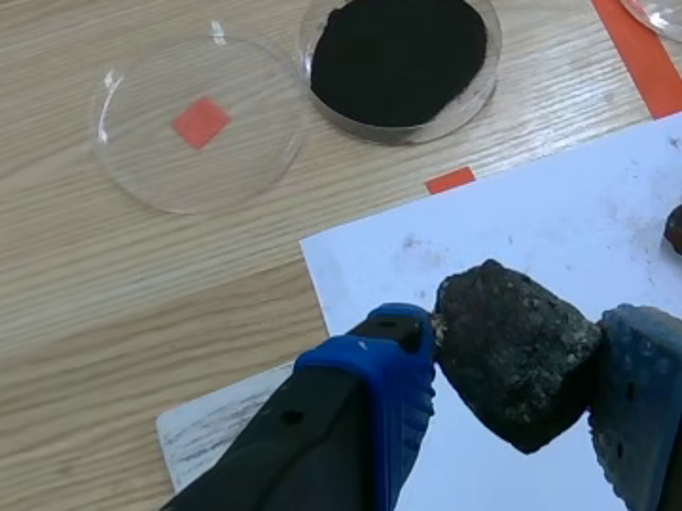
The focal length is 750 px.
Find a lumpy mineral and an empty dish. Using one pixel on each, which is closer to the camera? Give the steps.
Lumpy mineral: pixel (510, 343), depth: about 13.9 cm
Empty dish: pixel (199, 122), depth: about 32.5 cm
Compare the depths: 13.9 < 32.5
Closer: lumpy mineral
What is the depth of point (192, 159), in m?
0.32
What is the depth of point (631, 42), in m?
0.32
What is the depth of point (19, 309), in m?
0.30
